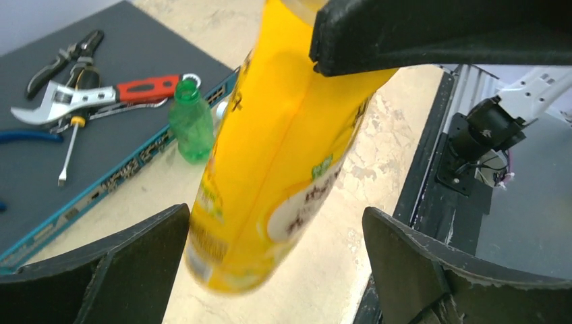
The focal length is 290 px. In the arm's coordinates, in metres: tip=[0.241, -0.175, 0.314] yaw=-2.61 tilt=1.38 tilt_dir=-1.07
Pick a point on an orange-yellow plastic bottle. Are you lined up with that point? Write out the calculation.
Orange-yellow plastic bottle: pixel (295, 113)
Going straight down, the gripper lands at: (275, 211)
Error right in the image ≈ -0.002 m
Error up in the image ≈ 0.000 m
Image right, in the arm's axes = (cos(yaw), sin(yaw)) = (cos(-2.61), sin(-2.61)) = (-0.862, -0.507)
Image up, in the arm's axes = (-sin(yaw), cos(yaw)) = (0.507, -0.862)
Move = error right × image right + error up × image up = -0.002 × (-0.862, -0.507) + 0.000 × (0.507, -0.862) = (0.002, 0.001) m
Goal = tip + move = (0.241, -0.175) + (0.002, 0.001) = (0.243, -0.174) m
Distance to move = √(0.002² + 0.001²) = 0.002 m
Lined up (within 0.02 m)? 0.002 < 0.02, so yes
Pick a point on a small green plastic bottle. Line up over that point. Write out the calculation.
Small green plastic bottle: pixel (191, 123)
Going straight down, the gripper lands at: (275, 211)
Error right in the image ≈ -0.099 m
Error up in the image ≈ 0.196 m
Image right, in the arm's axes = (cos(yaw), sin(yaw)) = (cos(-2.61), sin(-2.61)) = (-0.862, -0.507)
Image up, in the arm's axes = (-sin(yaw), cos(yaw)) = (0.507, -0.862)
Move = error right × image right + error up × image up = -0.099 × (-0.862, -0.507) + 0.196 × (0.507, -0.862) = (0.185, -0.119) m
Goal = tip + move = (0.241, -0.175) + (0.185, -0.119) = (0.426, -0.294) m
Distance to move = √(0.185² + (-0.119)²) = 0.220 m
Already lined up (within 0.02 m)? 0.220 ≥ 0.02, so no
